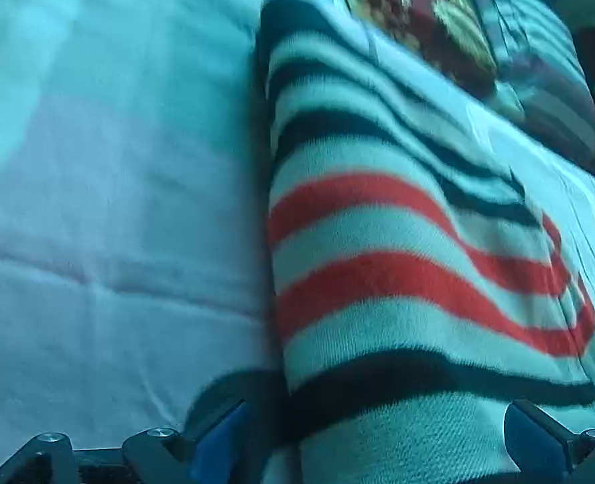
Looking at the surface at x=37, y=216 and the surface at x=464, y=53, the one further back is the surface at x=464, y=53.
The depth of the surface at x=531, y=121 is 51.2 in.
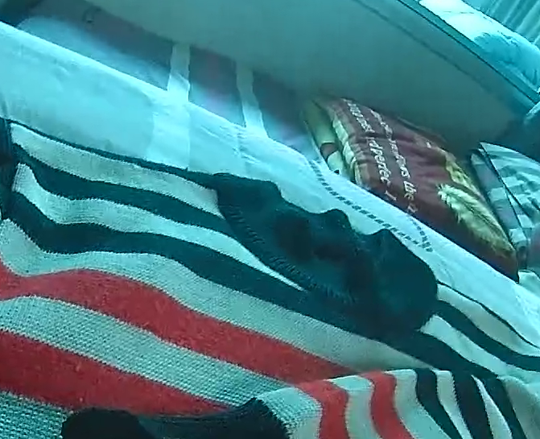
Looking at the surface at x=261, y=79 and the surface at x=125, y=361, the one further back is the surface at x=261, y=79.
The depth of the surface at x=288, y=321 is 9.1 in.
